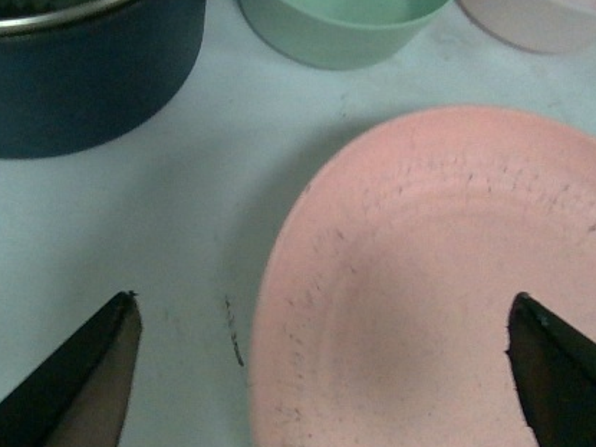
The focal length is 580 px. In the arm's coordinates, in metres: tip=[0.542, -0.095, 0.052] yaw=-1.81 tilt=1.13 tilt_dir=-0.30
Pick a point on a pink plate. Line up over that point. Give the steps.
Pink plate: at (448, 253)
Going straight down, the gripper lands at: (226, 430)
Error right in the image: about 0.091 m
Error up in the image: about 0.072 m
Image right, in the arm's axes = (cos(yaw), sin(yaw)) = (cos(-1.81), sin(-1.81)) = (-0.237, -0.972)
Image up, in the arm's axes = (-sin(yaw), cos(yaw)) = (0.972, -0.237)
Move = error right * image right + error up * image up = 0.091 * (-0.237, -0.972) + 0.072 * (0.972, -0.237) = (0.048, -0.106) m
Target = tip + move = (0.542, -0.095) + (0.048, -0.106) = (0.590, -0.201) m
Length of the move = sqrt(0.048^2 + (-0.106)^2) = 0.116 m
Lined up before moving (within 0.02 m)? 0.116 >= 0.02, so no
